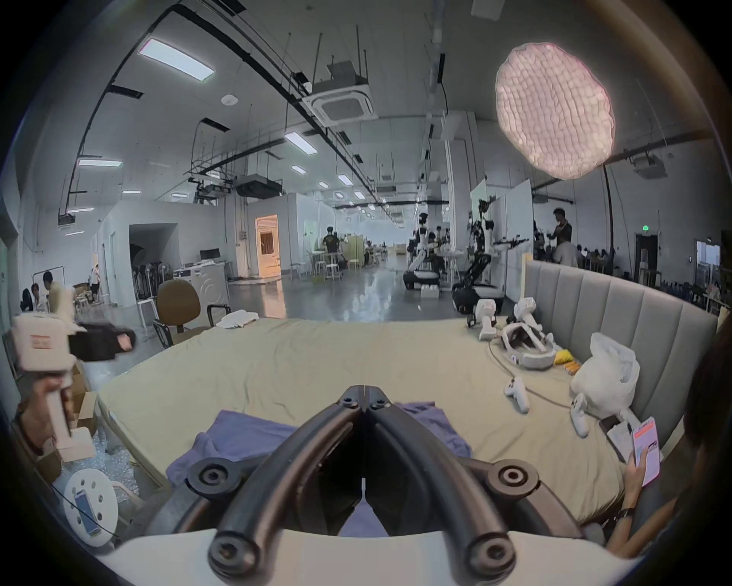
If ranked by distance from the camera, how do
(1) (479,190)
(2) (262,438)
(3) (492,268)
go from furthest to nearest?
(3) (492,268), (1) (479,190), (2) (262,438)

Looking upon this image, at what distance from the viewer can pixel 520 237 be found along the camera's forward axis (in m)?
2.28

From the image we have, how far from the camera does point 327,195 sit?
7483mm

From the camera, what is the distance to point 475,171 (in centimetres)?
506.8

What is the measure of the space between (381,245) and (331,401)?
23.398 ft

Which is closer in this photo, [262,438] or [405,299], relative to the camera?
[262,438]

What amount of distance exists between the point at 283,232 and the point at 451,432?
7.75 meters

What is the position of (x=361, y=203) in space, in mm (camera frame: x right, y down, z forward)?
(-173, -3249, 7411)

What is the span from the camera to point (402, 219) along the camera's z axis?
23.396 feet

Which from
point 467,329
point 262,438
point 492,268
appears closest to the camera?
point 262,438

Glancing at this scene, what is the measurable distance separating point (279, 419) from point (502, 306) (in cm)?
318.4

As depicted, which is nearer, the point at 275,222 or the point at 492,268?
the point at 492,268

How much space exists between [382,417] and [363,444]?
20 mm

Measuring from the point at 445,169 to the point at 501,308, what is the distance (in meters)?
5.73

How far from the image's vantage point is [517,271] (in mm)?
2714

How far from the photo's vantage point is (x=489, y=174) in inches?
220.55

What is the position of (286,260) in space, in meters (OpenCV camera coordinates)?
(-2.810, -1.149, 7.241)

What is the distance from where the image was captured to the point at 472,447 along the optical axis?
1.232ft

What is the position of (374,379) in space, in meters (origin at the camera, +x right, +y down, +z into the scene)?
(0.030, 0.289, 0.692)

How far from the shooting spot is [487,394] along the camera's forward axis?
21.55 inches

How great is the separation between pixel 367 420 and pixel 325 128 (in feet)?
18.45

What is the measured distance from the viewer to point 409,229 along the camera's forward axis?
7129mm

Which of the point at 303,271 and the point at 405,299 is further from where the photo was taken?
the point at 303,271
